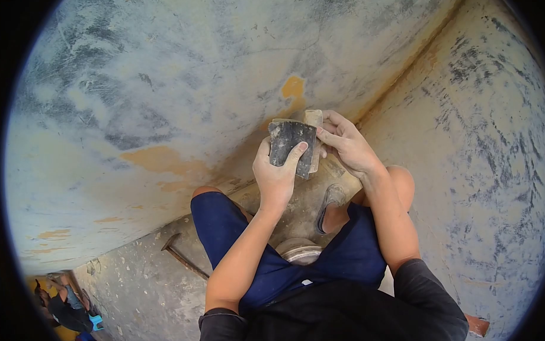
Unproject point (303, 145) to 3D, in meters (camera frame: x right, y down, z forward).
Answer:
(0.056, -0.045, 0.325)

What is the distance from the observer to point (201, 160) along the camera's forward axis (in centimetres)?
37.6

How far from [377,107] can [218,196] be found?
0.565 meters

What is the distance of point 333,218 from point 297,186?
27.6 cm

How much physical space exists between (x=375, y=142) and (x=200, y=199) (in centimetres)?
64.5

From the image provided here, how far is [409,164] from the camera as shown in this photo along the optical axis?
482mm

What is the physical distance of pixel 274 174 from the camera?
31.2 centimetres

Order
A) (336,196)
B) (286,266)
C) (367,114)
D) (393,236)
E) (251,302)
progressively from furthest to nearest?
(336,196) > (367,114) > (286,266) > (251,302) > (393,236)

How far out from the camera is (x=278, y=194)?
30.6 cm

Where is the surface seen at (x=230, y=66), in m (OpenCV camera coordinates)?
(-0.048, -0.113, 0.173)

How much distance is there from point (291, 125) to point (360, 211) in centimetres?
28.6

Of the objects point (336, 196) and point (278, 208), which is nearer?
point (278, 208)

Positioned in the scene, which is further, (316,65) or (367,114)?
(367,114)

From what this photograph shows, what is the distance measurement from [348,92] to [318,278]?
18.02 inches

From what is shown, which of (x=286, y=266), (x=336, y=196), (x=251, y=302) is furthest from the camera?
(x=336, y=196)

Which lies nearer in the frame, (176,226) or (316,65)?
(316,65)

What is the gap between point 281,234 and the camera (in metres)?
0.892

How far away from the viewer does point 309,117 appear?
310mm

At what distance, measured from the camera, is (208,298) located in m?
0.302

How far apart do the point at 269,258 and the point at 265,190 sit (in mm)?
234

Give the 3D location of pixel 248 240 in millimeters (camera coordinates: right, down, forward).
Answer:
(-45, 129, 320)

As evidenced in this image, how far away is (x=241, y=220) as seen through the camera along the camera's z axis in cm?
43.6

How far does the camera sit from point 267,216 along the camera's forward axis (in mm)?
311
